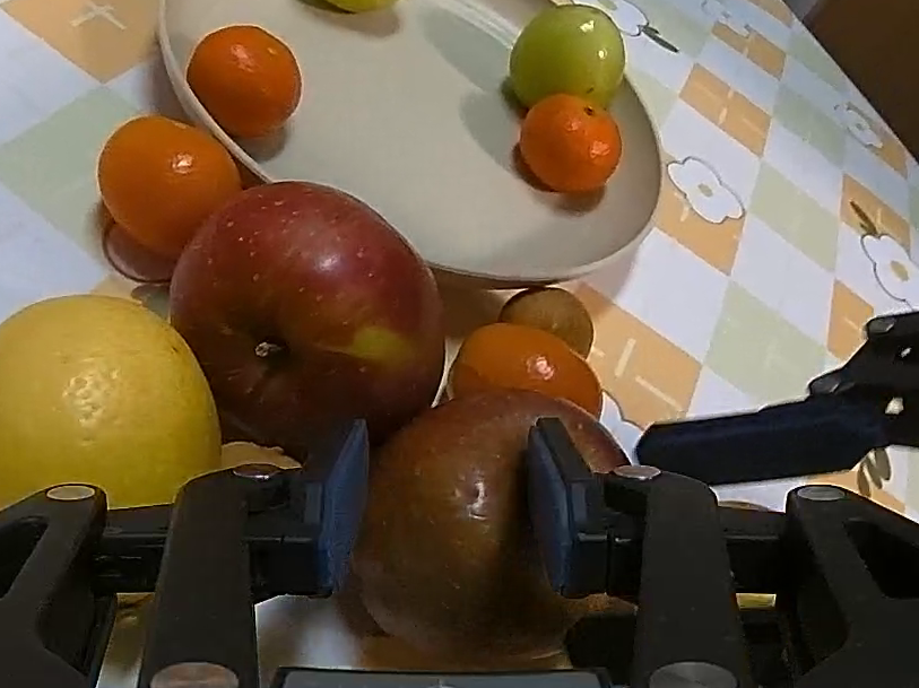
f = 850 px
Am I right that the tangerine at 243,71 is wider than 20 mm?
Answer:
Yes
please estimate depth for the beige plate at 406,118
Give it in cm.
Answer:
Around 31.0 cm.
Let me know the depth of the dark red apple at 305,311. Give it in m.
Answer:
Its depth is about 0.175 m.
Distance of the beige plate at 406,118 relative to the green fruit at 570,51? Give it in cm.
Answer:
roughly 6.9 cm
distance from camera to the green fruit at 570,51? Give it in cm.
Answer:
The camera is 32.0 cm from the green fruit at 570,51.
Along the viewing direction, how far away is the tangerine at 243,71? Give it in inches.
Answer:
The depth is 9.8 in.
